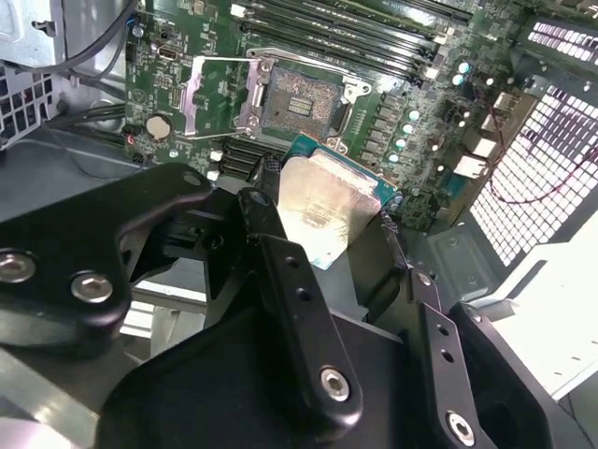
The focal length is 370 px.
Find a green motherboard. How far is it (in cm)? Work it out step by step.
Location: (387, 79)
Opposite edges: (126, 115), (486, 115)
Apparent size = 486 − 126 = 360 px
Actual size ≈ 30.2 cm
Distance from the camera = focal length × actual size / apparent size = 370 × 30.2 / 360 = 31.0 cm
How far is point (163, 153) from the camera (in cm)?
33.8
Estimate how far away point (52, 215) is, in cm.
6.9
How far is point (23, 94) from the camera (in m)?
0.278
